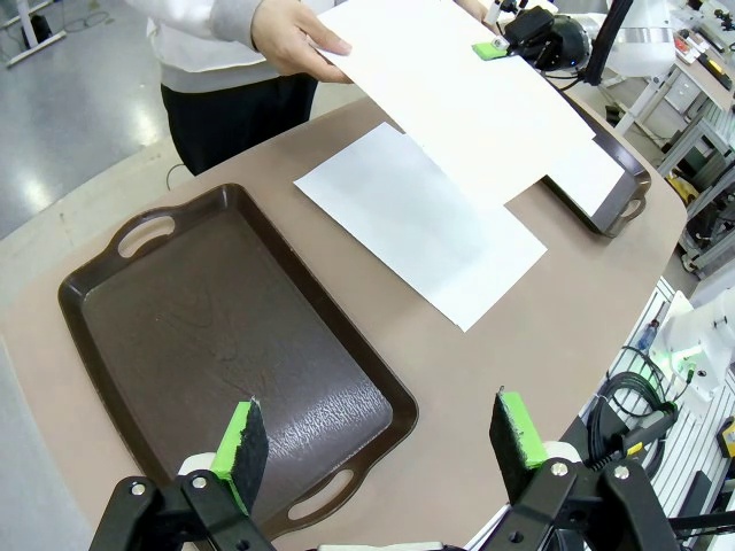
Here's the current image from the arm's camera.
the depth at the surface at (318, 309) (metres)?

0.489 metres.

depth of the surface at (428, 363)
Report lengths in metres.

0.494 metres.

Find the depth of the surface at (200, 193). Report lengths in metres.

0.540 metres.

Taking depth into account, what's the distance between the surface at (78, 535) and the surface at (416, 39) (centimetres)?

153.9 centimetres.

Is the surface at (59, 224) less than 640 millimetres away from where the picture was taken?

Nope.

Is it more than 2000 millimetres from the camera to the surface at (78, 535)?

Nope.

